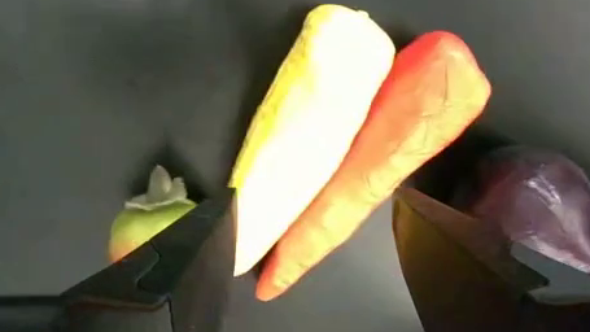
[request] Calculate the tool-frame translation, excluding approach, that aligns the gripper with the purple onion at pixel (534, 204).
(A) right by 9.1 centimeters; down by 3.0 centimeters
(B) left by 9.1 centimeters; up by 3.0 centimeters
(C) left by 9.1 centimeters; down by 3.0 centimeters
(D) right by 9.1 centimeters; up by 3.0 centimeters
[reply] A
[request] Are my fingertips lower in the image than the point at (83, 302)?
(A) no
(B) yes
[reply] A
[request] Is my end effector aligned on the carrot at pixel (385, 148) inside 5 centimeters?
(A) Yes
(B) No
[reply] A
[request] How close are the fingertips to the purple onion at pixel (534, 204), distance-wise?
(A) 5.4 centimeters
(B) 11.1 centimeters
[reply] B
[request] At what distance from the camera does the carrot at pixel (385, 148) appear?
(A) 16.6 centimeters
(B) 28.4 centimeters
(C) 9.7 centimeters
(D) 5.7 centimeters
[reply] A
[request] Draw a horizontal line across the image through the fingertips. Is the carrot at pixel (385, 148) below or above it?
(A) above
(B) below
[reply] A
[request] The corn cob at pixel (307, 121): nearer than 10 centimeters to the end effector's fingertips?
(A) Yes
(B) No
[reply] A
